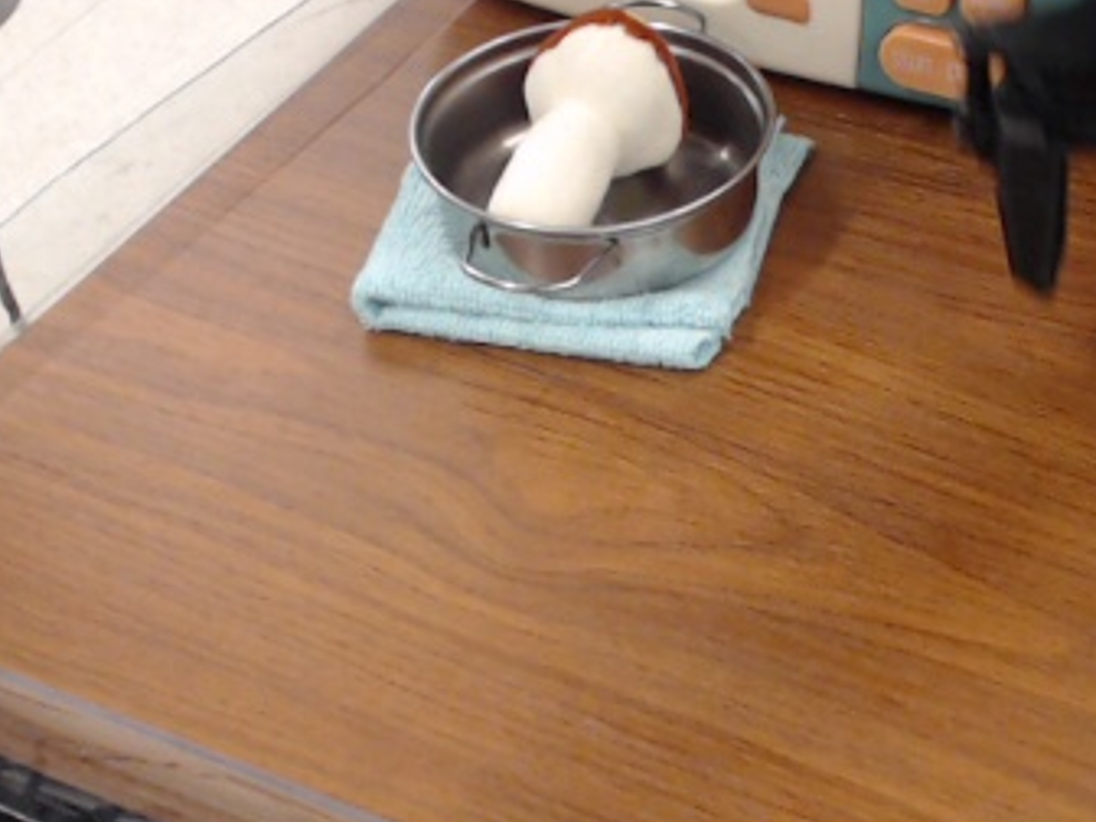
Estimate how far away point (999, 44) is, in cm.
44.3
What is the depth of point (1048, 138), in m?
0.449
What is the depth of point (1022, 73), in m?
0.454
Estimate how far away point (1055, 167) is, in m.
0.454
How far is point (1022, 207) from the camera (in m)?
0.463
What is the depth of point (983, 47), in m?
0.443
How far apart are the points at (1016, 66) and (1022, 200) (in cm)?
3.0
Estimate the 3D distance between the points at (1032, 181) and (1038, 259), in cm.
2.4
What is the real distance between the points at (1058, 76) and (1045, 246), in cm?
3.9
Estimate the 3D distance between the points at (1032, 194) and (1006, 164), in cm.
1.0
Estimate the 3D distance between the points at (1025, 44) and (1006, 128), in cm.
1.9
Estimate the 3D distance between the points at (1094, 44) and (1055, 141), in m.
0.023
